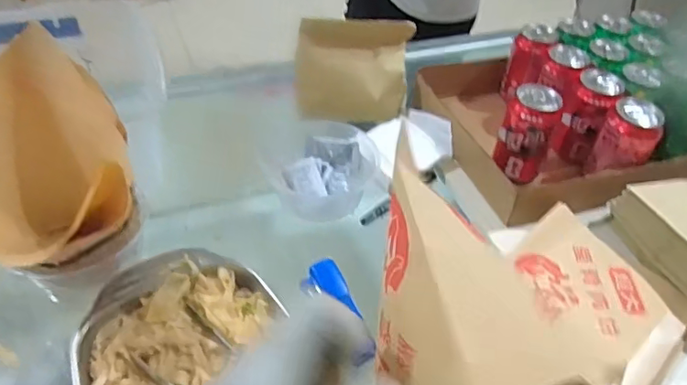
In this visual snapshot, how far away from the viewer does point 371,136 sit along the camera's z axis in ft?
2.37

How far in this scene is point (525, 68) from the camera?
760 millimetres

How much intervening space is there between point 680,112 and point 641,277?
0.25 meters

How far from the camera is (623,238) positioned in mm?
620

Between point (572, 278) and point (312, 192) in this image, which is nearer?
point (572, 278)

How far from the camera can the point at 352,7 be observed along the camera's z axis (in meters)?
1.41

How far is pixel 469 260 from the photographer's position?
303 millimetres

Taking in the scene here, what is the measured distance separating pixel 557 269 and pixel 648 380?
0.418 ft

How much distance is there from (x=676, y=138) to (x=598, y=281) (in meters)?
0.26

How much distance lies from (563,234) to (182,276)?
0.41 metres

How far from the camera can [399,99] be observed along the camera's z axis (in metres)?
0.76

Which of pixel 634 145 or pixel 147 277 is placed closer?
pixel 147 277

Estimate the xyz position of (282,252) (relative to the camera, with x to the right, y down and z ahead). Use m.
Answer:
(-0.112, 0.111, 1.004)

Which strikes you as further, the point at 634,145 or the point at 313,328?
the point at 634,145

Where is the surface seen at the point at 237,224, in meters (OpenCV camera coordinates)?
(-0.192, 0.057, 0.984)

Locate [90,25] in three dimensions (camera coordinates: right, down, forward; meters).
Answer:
(-0.366, -0.243, 0.773)

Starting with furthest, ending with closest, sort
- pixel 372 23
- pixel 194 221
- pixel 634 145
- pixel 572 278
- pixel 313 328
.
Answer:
1. pixel 194 221
2. pixel 372 23
3. pixel 634 145
4. pixel 572 278
5. pixel 313 328

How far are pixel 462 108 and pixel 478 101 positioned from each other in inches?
1.20

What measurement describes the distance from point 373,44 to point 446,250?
1.659ft

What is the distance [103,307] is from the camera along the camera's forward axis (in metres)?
0.49

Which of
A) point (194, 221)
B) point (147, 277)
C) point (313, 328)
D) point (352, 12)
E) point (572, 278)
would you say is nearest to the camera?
point (313, 328)

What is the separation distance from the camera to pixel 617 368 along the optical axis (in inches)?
19.42

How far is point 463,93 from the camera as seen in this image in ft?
2.81
